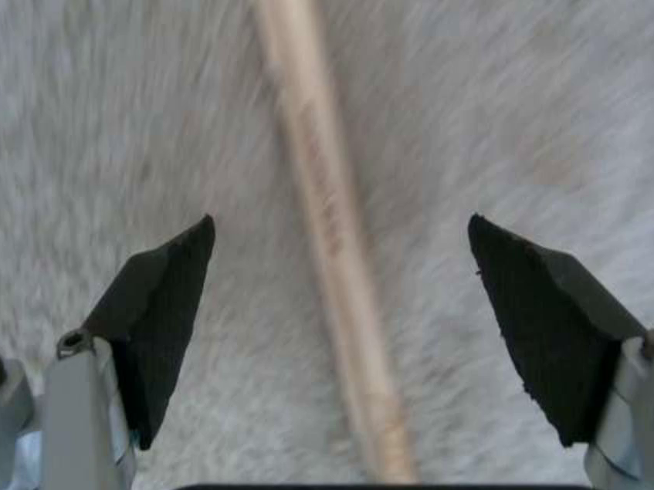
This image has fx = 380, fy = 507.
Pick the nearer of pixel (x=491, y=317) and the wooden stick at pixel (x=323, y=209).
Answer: The wooden stick at pixel (x=323, y=209)
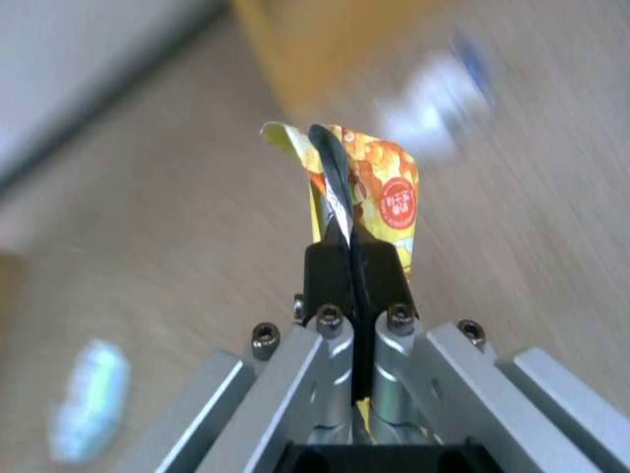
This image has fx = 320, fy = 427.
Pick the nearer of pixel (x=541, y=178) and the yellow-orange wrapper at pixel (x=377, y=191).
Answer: The yellow-orange wrapper at pixel (x=377, y=191)
